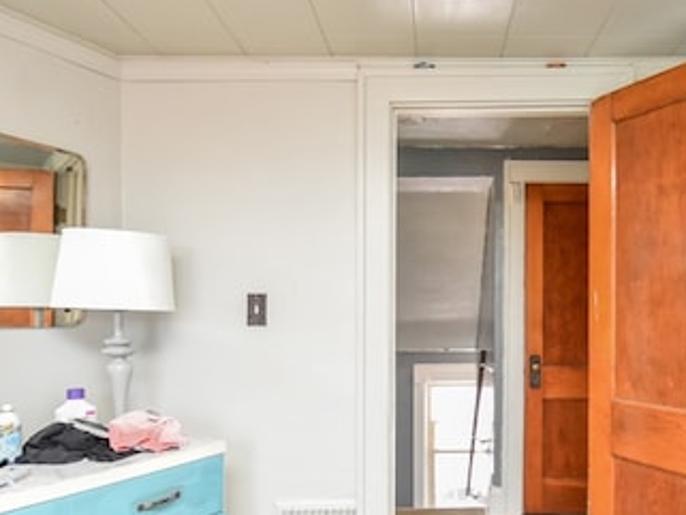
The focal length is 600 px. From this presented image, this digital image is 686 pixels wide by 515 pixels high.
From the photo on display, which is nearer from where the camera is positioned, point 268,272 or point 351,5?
point 351,5

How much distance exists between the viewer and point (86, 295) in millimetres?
1889

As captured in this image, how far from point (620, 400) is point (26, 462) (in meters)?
1.82

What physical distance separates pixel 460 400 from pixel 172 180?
11.8 feet

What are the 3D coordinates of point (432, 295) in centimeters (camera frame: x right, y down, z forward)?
(70, 29, 447)

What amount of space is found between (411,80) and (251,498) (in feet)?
5.51

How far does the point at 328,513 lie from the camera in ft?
7.37

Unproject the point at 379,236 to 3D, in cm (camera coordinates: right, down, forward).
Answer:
(15, -8, 226)

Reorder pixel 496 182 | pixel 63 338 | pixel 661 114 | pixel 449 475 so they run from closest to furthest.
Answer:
pixel 661 114 < pixel 63 338 < pixel 496 182 < pixel 449 475

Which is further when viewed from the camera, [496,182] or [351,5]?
[496,182]

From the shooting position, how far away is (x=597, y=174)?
2.09m

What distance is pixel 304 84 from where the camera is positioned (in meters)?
2.35

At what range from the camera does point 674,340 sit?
176 cm

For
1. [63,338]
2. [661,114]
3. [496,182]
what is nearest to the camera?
[661,114]

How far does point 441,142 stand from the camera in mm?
3487

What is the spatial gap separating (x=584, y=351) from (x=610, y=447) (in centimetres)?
160

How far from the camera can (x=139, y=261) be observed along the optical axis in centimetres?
195

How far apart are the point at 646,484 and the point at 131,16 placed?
2253 millimetres

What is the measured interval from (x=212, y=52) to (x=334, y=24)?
538 millimetres

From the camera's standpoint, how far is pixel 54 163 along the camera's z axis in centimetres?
224

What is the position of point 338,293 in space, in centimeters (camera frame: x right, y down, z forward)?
(0, 14, 230)

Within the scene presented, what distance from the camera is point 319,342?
90.6 inches

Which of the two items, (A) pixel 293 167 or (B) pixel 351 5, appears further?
(A) pixel 293 167
